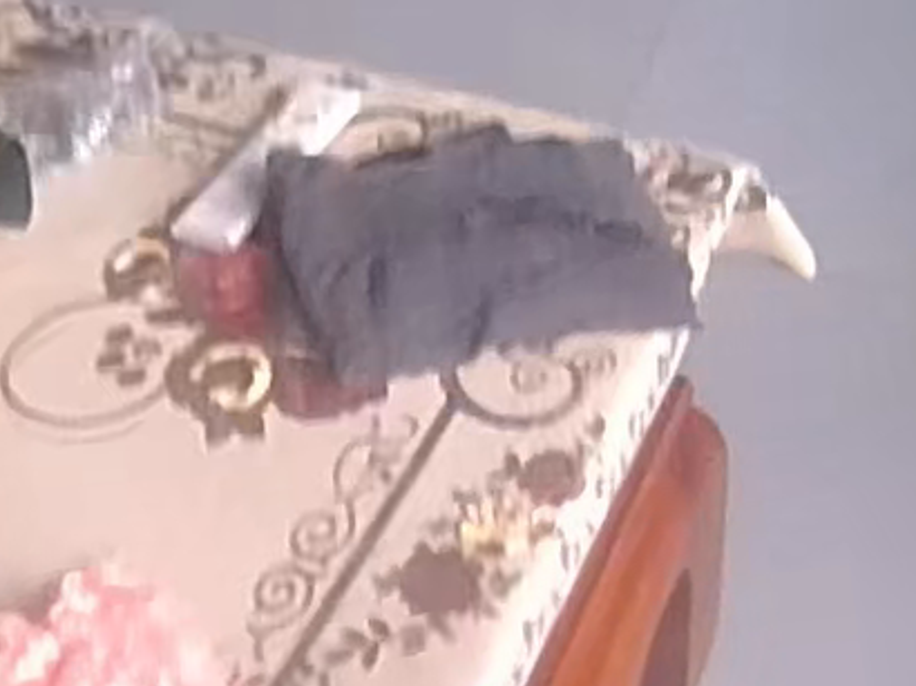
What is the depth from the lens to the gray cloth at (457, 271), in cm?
73.6
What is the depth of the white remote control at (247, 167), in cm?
79.5
